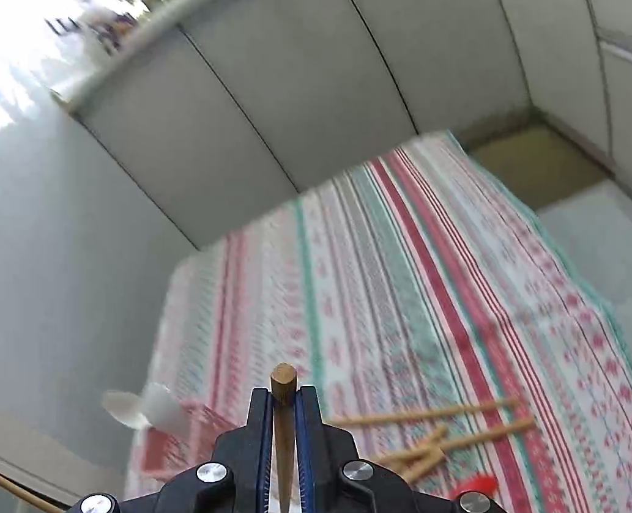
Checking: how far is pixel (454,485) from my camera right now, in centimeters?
25.7
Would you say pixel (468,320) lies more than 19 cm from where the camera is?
yes
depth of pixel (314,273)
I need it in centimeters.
53.7
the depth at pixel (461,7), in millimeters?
812
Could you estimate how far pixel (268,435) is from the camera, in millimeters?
95
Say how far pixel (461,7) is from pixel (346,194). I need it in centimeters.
70.6
